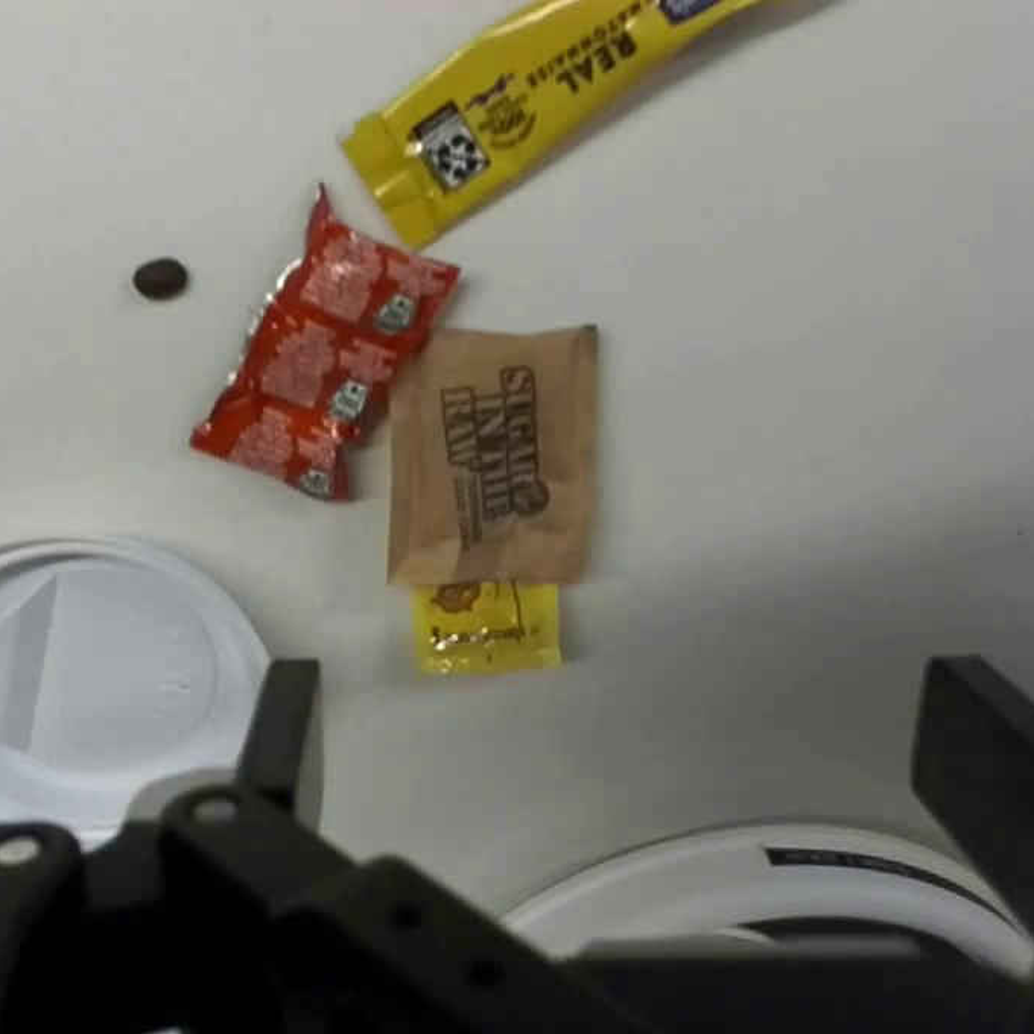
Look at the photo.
the brown sugar packet @ (x=496, y=455) camera range - 259 millimetres.
required jaw opening for the smaller yellow packet @ (x=490, y=627) - 23 millimetres.
the smaller yellow packet @ (x=490, y=627) z distance from camera - 280 millimetres.
longest side of the smaller yellow packet @ (x=490, y=627) - 37 millimetres.
the red packet @ (x=332, y=358) camera distance - 247 millimetres.
depth of the round white lid - 282 millimetres.
